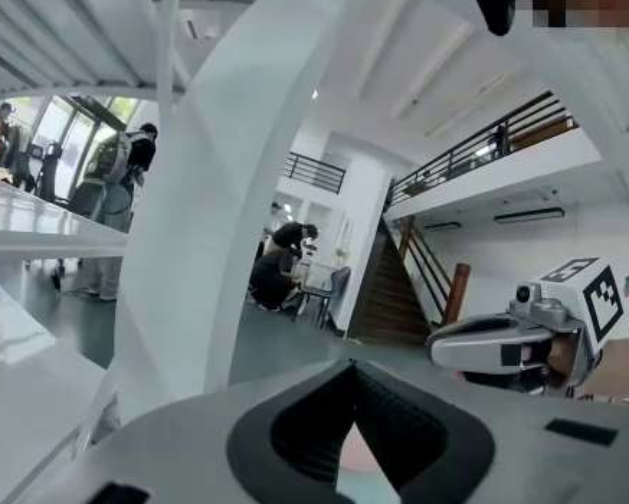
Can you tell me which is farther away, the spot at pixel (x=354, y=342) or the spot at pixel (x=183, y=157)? spot at pixel (x=354, y=342)
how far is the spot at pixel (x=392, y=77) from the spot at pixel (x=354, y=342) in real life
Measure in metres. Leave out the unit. 5.61
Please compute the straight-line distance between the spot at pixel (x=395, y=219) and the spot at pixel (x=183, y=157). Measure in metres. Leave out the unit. 5.02
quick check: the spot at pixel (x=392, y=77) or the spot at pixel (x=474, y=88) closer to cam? spot at pixel (x=474, y=88)
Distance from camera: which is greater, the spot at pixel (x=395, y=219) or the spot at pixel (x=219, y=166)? spot at pixel (x=395, y=219)
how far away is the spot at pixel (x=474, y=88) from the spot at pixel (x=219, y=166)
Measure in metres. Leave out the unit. 5.62
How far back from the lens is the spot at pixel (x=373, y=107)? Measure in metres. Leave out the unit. 5.22
